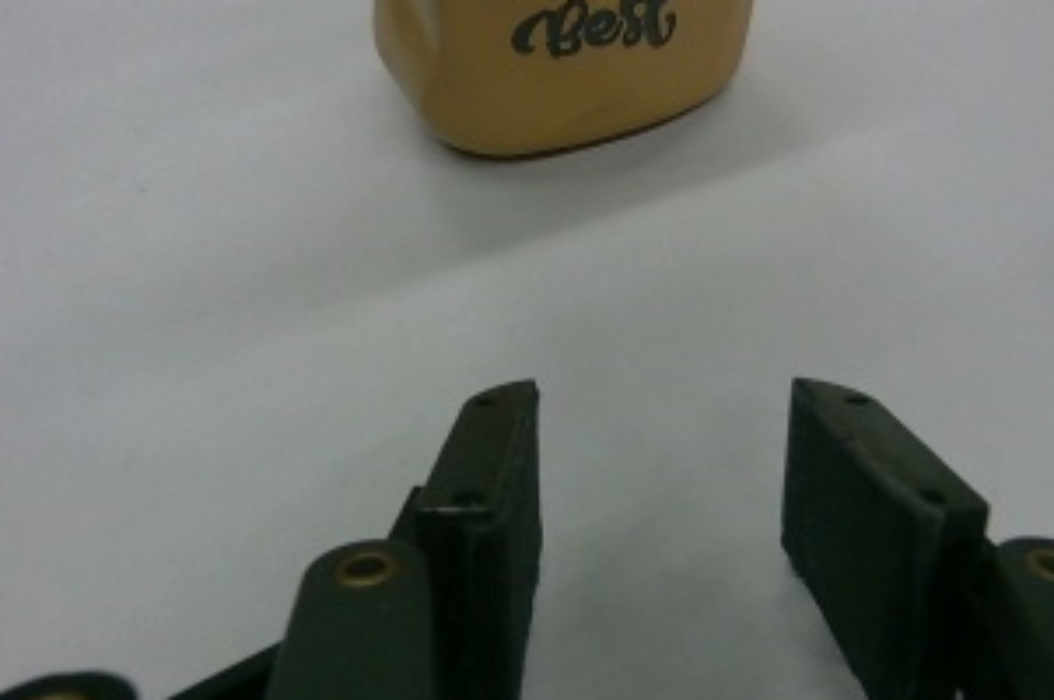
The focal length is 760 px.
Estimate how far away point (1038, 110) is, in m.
0.173
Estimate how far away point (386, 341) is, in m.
0.150
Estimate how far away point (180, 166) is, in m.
0.182
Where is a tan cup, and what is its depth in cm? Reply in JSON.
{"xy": [544, 61], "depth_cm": 14.7}
